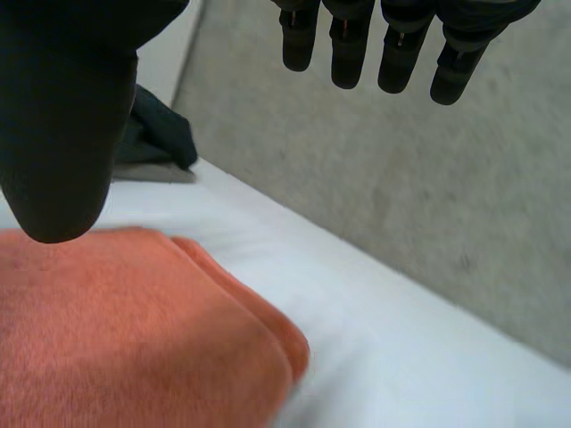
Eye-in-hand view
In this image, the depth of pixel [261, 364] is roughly 259mm.
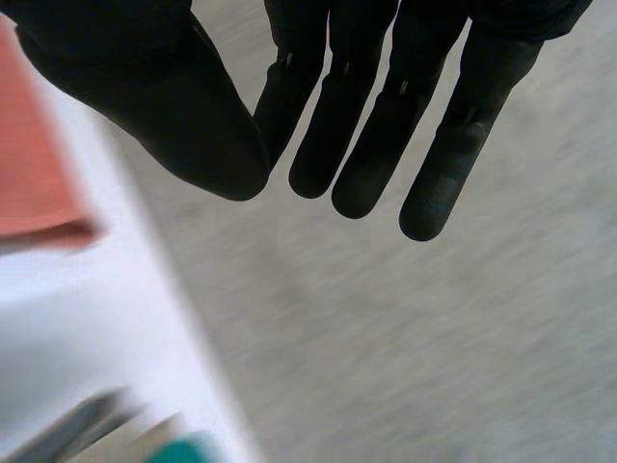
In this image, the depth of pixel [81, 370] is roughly 346mm.
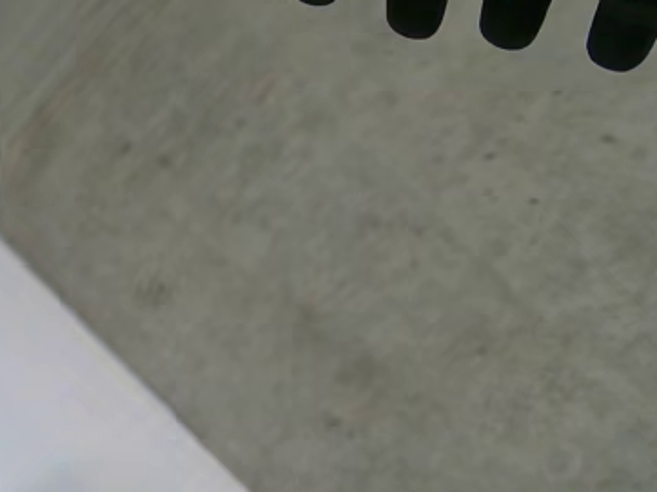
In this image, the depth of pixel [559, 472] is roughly 628mm.
